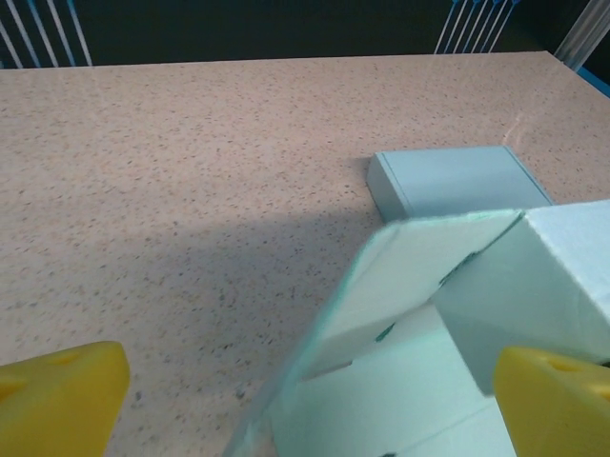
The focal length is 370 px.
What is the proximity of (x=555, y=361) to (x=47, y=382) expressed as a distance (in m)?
0.10

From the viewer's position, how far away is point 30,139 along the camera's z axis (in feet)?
1.19

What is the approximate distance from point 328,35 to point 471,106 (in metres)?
0.22

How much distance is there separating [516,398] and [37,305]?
0.30m

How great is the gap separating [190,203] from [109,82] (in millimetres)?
219

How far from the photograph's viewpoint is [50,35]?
0.42m

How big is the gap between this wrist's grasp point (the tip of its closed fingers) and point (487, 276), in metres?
0.06

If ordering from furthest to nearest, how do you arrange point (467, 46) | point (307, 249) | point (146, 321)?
1. point (467, 46)
2. point (307, 249)
3. point (146, 321)

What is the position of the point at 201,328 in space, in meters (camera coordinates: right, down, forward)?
(-0.075, 0.073, 0.269)

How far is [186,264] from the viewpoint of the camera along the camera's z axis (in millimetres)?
300

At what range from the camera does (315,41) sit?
518mm

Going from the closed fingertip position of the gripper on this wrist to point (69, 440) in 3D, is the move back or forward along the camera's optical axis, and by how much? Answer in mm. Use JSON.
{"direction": "back", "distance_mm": 20}

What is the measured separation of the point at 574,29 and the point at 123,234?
2.559 feet

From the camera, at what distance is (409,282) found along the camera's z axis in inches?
4.16

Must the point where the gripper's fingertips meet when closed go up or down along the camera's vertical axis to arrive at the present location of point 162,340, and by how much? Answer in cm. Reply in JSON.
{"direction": "down", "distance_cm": 4.5}

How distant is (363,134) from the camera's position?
437 mm

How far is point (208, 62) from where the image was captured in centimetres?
49.1

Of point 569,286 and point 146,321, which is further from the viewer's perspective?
point 146,321

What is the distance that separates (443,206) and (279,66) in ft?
1.04

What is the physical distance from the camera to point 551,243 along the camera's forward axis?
0.299 ft

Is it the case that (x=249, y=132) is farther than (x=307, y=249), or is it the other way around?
(x=249, y=132)

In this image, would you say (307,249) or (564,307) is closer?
(564,307)

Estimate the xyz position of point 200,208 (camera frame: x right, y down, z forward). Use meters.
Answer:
(-0.095, -0.018, 0.338)

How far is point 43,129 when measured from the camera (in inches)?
14.69

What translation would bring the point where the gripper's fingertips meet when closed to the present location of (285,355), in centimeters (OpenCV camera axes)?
(-1.5, 5.5, 16.7)

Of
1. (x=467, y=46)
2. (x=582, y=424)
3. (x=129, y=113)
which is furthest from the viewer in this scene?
(x=467, y=46)

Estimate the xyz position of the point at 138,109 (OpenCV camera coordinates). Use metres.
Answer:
(-0.186, -0.132, 0.412)
